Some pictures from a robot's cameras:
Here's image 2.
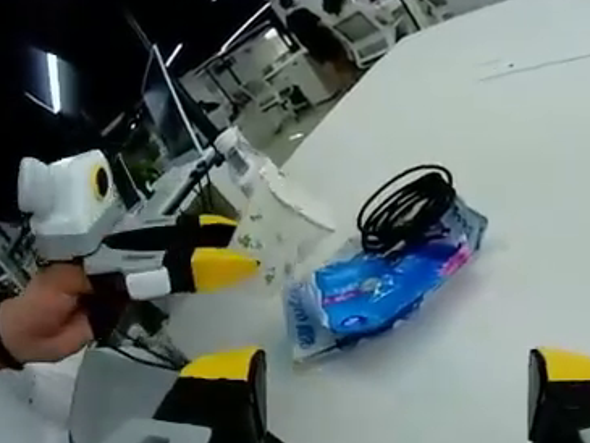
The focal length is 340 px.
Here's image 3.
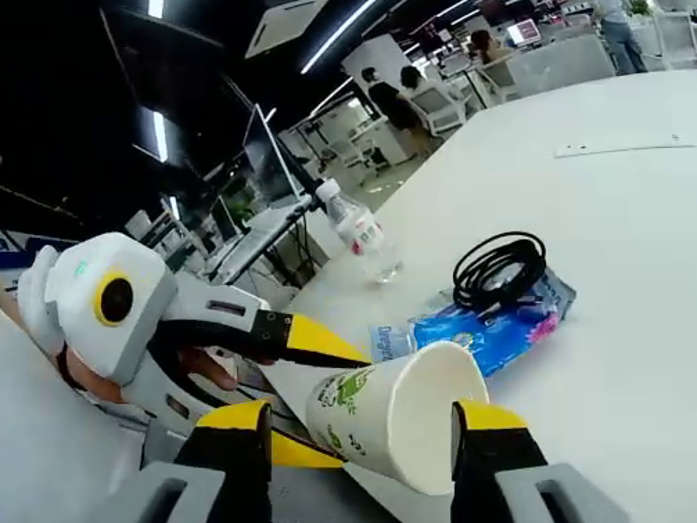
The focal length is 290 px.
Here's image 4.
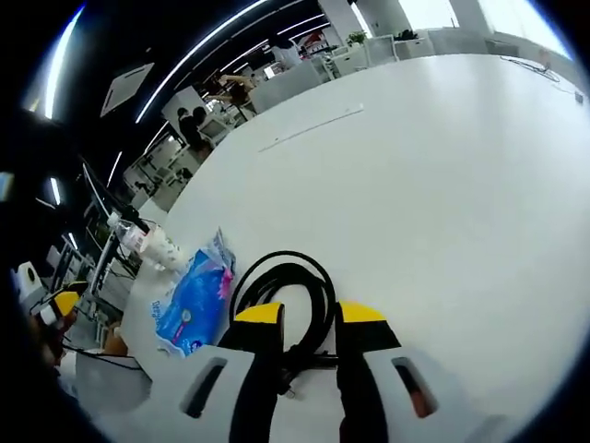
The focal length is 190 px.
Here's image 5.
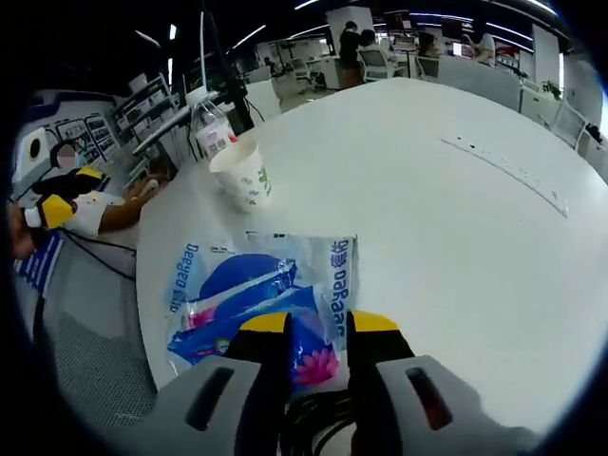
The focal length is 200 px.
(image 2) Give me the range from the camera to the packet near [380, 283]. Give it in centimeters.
Around 25.8 cm.
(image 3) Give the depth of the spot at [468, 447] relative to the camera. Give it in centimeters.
6.6 cm.
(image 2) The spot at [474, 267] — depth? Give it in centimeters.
24.5 cm or so.
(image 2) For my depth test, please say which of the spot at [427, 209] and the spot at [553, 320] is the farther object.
The spot at [427, 209].
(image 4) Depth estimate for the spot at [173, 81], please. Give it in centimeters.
322.1 cm or so.
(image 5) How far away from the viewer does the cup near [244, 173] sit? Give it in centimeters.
I'd estimate 20.8 cm.
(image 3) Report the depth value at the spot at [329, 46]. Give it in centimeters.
Depth: 409.4 cm.
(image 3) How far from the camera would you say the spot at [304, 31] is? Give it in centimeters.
Its depth is about 302.3 cm.
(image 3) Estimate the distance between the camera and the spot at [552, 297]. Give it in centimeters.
The camera is 20.2 cm from the spot at [552, 297].
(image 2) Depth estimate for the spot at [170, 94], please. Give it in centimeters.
Depth: 60.7 cm.
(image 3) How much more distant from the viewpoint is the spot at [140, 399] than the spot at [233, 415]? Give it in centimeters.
It's 2.9 cm deeper.
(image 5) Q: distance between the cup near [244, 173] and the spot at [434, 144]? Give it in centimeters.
Close to 30.7 cm.
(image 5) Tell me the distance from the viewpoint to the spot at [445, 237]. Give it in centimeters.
Estimated at 17.3 cm.
